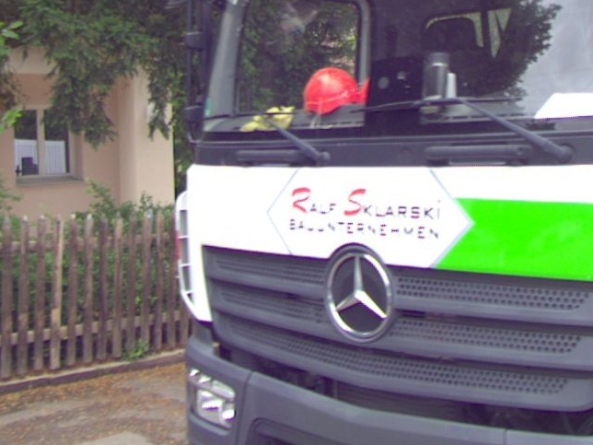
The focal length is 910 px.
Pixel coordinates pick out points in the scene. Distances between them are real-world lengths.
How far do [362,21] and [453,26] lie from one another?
0.48 meters

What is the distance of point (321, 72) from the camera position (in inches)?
131

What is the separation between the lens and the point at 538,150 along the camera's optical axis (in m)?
2.65

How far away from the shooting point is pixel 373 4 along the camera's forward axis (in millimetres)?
4644

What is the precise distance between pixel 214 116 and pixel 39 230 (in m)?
2.89

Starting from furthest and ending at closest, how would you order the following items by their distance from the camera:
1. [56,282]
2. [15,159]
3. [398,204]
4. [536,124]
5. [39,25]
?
1. [15,159]
2. [39,25]
3. [56,282]
4. [398,204]
5. [536,124]

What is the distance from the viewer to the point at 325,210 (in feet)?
10.5

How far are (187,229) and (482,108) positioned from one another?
1483 millimetres

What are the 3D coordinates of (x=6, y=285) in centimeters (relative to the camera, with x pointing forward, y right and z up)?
(585, -185, -38)

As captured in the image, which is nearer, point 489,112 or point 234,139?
point 489,112

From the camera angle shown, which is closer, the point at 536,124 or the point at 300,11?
the point at 536,124

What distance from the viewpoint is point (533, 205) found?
2661 mm

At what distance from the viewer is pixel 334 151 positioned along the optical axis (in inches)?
126

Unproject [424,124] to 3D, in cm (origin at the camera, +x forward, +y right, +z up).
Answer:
(294, 41, 30)

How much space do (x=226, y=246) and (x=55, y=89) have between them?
3612 millimetres

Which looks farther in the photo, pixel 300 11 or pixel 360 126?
pixel 300 11

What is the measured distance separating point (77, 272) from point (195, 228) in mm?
2529

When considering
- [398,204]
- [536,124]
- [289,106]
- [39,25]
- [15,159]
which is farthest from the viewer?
[15,159]

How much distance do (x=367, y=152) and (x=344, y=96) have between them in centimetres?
30

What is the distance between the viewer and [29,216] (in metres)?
5.54

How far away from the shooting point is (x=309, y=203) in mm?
3270

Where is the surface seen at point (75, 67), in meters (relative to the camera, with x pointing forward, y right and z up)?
(6.67, -1.64, 1.11)

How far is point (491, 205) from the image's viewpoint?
2.75 m
